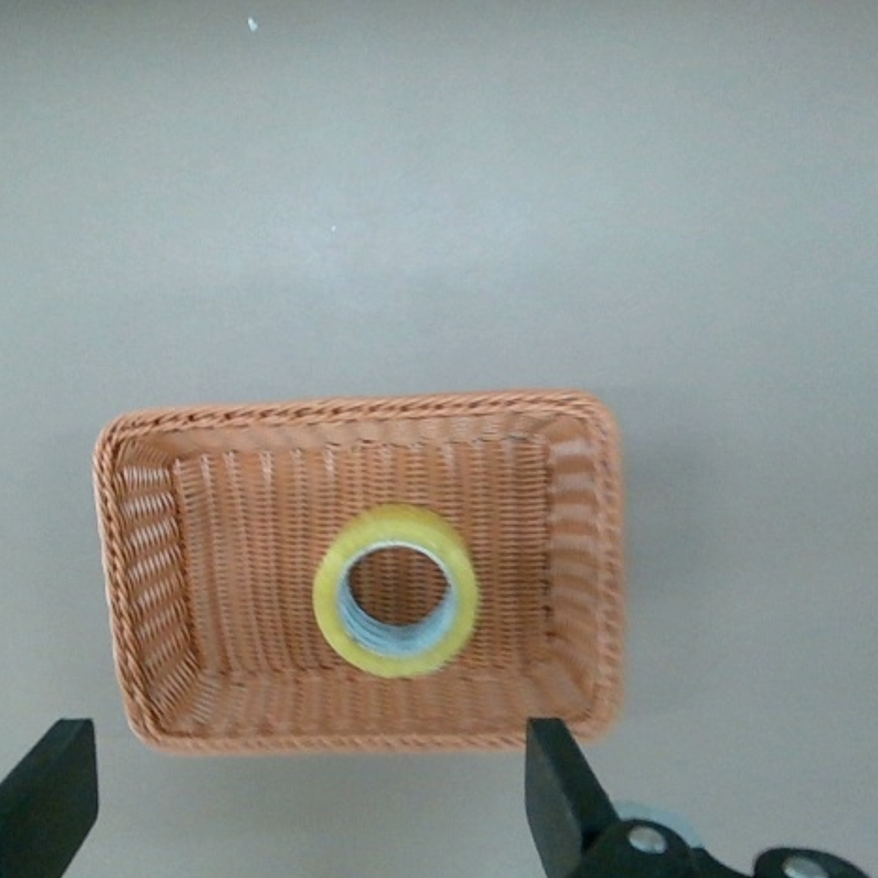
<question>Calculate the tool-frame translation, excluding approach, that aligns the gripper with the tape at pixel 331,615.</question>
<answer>left by 0.9 cm, down by 7.3 cm</answer>
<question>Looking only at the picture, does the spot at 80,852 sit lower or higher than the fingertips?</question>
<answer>lower</answer>
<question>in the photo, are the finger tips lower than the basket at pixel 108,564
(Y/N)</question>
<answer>Y</answer>
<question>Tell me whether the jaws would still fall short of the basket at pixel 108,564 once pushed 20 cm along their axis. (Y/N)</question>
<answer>Y</answer>
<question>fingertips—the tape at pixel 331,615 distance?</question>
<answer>33.5 cm</answer>
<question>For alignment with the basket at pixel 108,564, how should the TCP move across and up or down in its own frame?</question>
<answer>left by 16.0 cm, down by 3.8 cm</answer>
